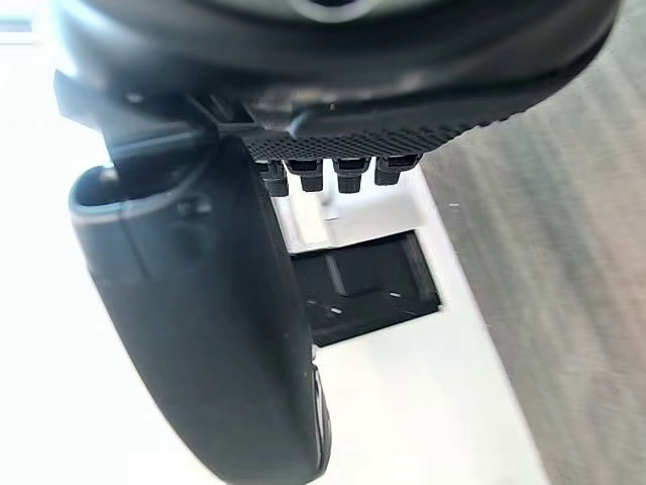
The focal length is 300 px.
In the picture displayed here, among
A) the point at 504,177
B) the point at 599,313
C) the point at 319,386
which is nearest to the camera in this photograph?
the point at 319,386

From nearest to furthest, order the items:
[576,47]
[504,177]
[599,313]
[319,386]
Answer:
[576,47] → [319,386] → [599,313] → [504,177]

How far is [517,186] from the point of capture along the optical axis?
2.596 ft

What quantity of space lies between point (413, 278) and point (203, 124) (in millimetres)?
527

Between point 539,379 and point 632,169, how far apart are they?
51.7cm

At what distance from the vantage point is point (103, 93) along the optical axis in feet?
0.145

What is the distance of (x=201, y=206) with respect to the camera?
0.045 meters

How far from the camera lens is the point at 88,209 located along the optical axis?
40 millimetres

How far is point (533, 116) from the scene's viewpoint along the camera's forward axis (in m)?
0.740

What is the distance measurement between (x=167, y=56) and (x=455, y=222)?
104.5 centimetres

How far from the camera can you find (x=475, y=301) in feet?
3.034

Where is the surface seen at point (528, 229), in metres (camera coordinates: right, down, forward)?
(0.498, -0.040, 0.762)

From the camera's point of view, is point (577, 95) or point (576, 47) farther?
point (577, 95)

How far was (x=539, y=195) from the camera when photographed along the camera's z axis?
2.431 ft

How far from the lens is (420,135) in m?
0.069

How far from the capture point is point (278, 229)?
71 millimetres

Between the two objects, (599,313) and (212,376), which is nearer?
(212,376)

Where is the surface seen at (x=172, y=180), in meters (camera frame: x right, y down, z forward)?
(-0.023, -0.010, 0.046)

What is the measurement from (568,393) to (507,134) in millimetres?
645

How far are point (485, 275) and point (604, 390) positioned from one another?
1.178 ft

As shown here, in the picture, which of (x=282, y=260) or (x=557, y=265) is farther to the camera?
(x=557, y=265)

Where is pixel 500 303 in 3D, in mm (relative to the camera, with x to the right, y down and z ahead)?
(477, 160, 850)
